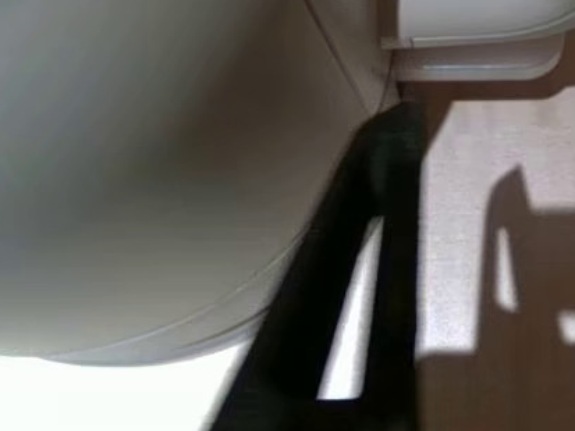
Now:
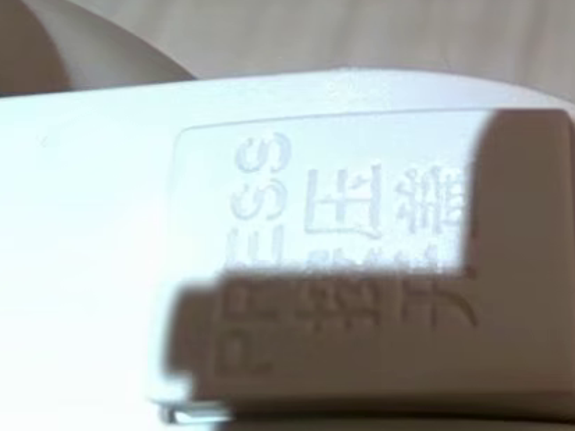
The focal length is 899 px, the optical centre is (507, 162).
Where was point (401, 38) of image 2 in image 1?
out of view
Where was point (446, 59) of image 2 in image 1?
out of view
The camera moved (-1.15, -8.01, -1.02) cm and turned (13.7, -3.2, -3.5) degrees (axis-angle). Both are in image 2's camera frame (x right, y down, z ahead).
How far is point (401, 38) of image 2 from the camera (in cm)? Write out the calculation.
Same point in image 1: out of view, so can't triangulate
Estimated depth ≈ 33.5 cm
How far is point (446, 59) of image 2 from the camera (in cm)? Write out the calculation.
Same point in image 1: out of view, so can't triangulate
Estimated depth ≈ 33.0 cm
